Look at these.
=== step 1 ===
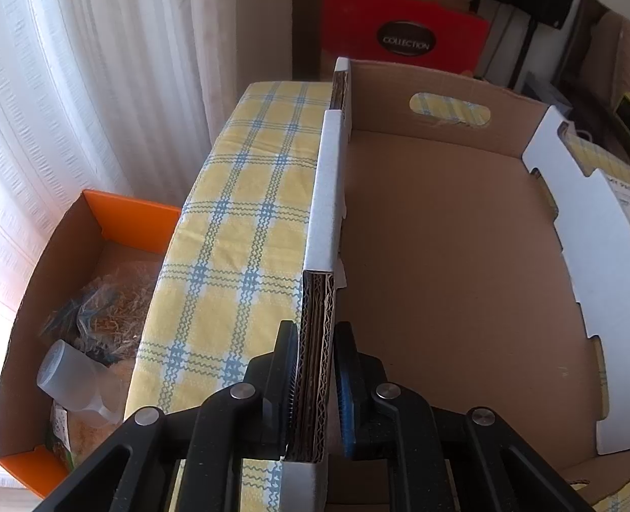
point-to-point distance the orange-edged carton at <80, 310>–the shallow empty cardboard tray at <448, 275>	12 in
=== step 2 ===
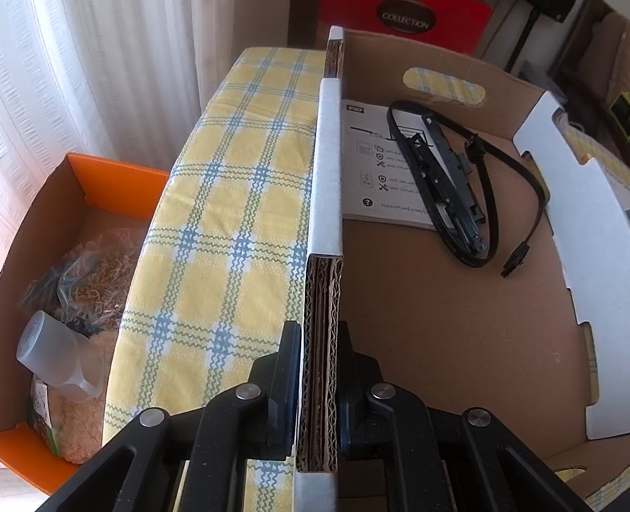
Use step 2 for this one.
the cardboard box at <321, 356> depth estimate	3 in
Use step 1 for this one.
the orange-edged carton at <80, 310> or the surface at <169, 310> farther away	the orange-edged carton at <80, 310>
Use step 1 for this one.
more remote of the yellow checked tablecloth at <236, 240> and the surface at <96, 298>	the surface at <96, 298>
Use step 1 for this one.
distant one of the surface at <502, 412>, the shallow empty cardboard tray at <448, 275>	the shallow empty cardboard tray at <448, 275>
